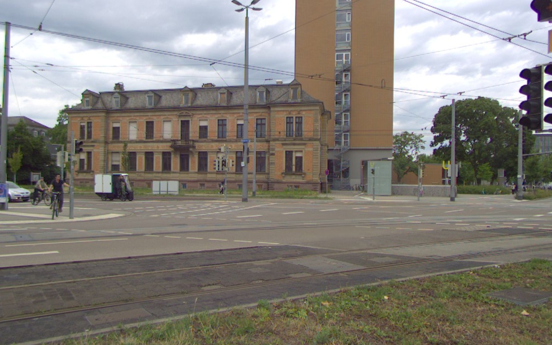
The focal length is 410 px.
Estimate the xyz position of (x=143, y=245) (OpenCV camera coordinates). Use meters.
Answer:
(-3.00, 1.58, 8.98)

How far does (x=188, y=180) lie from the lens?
54173 millimetres

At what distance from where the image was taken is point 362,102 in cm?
7785

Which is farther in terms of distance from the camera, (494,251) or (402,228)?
(402,228)

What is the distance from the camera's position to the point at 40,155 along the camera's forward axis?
205 feet

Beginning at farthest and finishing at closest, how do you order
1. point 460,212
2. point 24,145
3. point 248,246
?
point 24,145 → point 460,212 → point 248,246

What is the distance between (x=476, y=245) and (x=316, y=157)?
4086 cm

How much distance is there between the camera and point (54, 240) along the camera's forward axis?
929 cm

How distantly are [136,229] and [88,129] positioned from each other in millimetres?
50326

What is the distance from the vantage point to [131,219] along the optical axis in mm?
15023

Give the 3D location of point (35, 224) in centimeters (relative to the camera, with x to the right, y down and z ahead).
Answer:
(-810, 166, 1299)

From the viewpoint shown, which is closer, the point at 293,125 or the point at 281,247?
the point at 281,247

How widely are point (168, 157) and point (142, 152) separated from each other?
14.8ft

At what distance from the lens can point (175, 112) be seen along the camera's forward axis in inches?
2150

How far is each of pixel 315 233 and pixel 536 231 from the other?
734 cm

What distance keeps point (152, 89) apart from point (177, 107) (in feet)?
18.0

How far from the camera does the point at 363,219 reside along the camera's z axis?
54.2 feet

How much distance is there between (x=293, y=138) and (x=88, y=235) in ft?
139

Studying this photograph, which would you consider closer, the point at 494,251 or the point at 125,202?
the point at 494,251

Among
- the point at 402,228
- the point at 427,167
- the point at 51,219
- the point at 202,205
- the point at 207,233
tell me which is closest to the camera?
the point at 207,233

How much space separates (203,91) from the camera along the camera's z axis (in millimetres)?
56392

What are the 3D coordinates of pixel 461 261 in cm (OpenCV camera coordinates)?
(346, 163, 816)

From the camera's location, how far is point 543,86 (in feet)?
25.0
